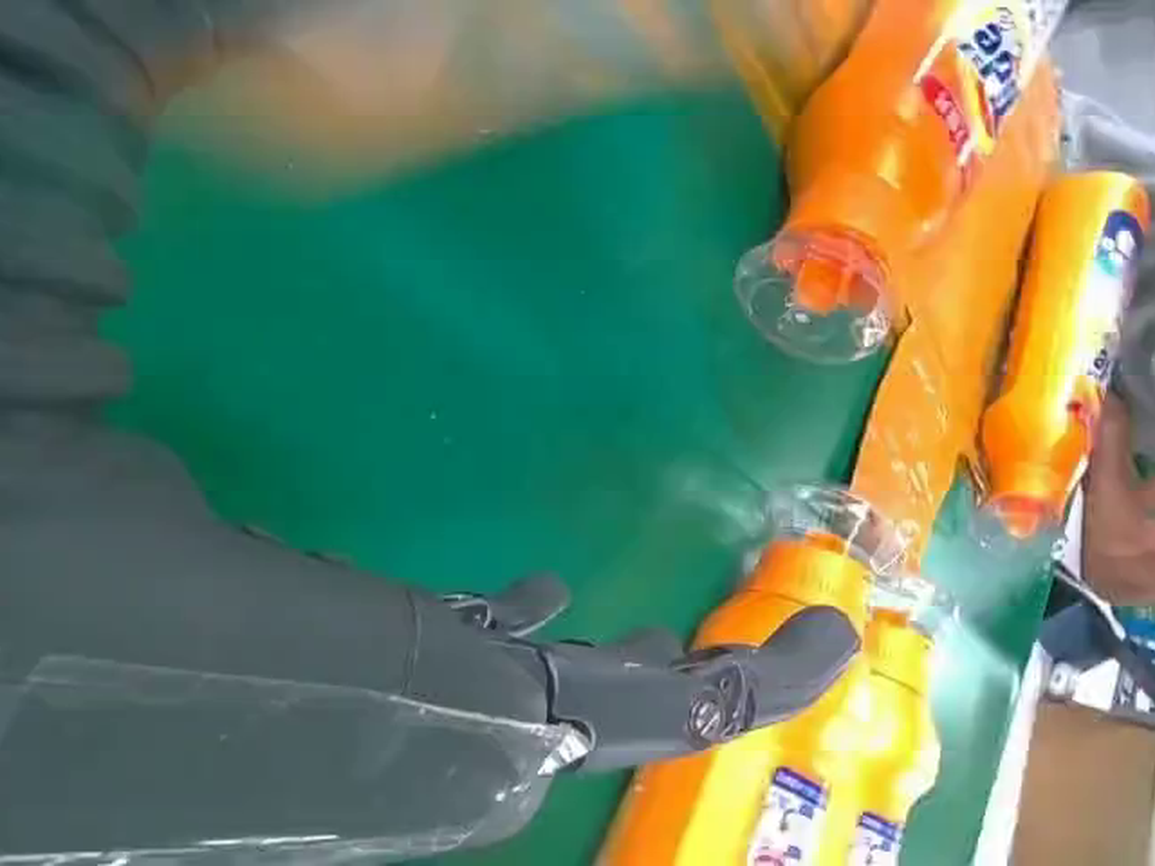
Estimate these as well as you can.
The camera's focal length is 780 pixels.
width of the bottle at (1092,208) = 71 mm
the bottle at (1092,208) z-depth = 560 mm
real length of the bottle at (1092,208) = 276 mm
